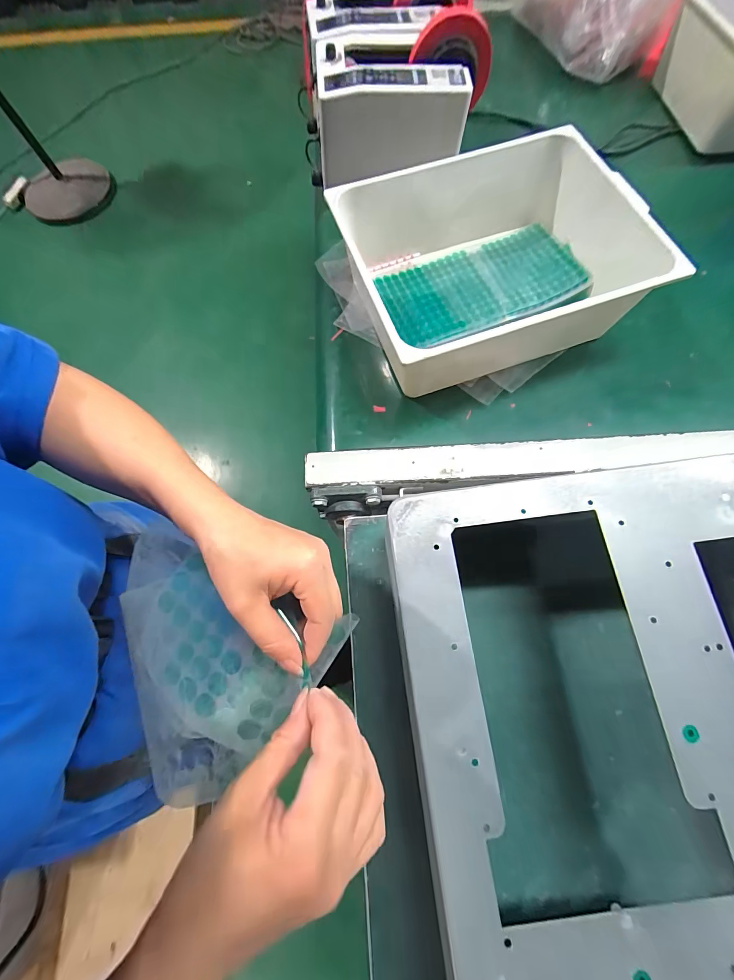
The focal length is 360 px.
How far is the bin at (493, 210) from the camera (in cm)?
49.4
